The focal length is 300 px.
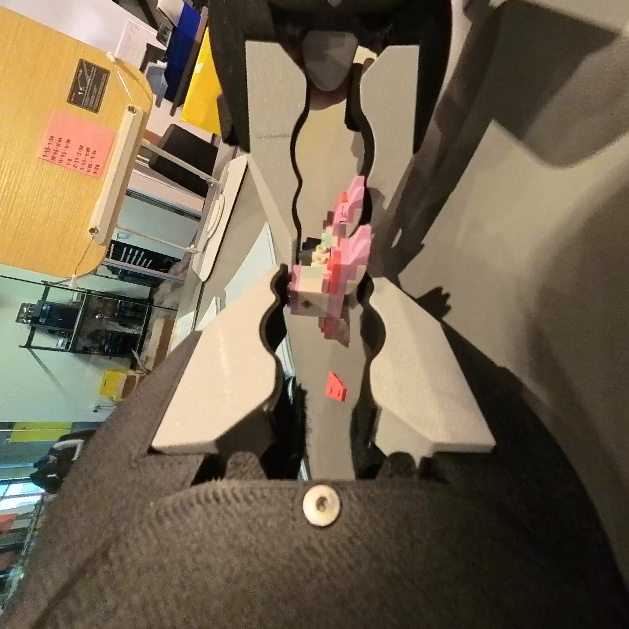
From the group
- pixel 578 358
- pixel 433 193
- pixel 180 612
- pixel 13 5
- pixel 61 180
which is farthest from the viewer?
pixel 13 5

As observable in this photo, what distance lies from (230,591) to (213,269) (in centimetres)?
49.6

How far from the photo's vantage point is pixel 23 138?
429 mm

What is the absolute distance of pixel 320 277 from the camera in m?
0.13

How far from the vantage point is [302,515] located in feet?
0.17

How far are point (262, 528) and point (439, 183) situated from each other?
0.569 feet

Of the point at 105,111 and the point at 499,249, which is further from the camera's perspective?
the point at 105,111

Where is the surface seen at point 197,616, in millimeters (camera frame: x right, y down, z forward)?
(-15, 39, 42)

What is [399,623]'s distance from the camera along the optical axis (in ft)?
0.13

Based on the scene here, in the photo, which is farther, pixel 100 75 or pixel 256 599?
pixel 100 75

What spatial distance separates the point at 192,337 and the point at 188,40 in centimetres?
249.8

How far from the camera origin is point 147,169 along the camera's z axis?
3964mm

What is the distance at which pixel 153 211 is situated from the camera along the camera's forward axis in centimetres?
403.1

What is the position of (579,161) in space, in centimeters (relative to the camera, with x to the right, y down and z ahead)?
(10.3, -5.9, 11.0)

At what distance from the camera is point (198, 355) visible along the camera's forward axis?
0.09 metres

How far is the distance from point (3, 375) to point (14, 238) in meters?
6.78

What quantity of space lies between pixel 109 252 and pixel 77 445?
2.82 metres

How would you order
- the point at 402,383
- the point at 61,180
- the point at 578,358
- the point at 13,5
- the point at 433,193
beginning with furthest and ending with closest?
the point at 13,5 → the point at 61,180 → the point at 433,193 → the point at 578,358 → the point at 402,383

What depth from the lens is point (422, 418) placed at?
0.07m

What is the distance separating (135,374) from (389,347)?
132.44 inches

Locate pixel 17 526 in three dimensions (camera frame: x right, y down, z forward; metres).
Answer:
(-3.446, 2.448, 3.804)

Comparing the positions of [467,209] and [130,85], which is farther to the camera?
[130,85]

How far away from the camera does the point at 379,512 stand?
5.1 centimetres
